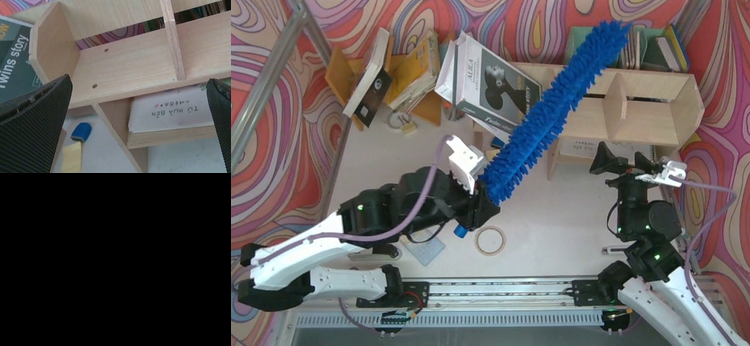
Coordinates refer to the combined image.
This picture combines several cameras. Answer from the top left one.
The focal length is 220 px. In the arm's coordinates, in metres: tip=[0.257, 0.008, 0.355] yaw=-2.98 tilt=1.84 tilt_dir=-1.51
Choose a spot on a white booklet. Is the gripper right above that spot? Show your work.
White booklet: at (180, 111)
Spot straight below the gripper: (174, 158)
Gap right in the image ≈ 0.002 m
Gap up in the image ≈ 0.146 m
Image right, in the arm's axes = (cos(yaw), sin(yaw)) = (cos(-2.98), sin(-2.98)) = (-0.987, -0.161)
Image up, in the arm's axes = (-sin(yaw), cos(yaw)) = (0.161, -0.987)
Move = gap right × image right + gap up × image up = 0.002 × (-0.987, -0.161) + 0.146 × (0.161, -0.987) = (0.022, -0.144) m
Target = tip + move = (0.257, 0.008) + (0.022, -0.144) = (0.279, -0.136) m
Length of the move = √(0.022² + (-0.144)²) = 0.146 m
Lined up (within 0.02 m)? 0.146 ≥ 0.02, so no
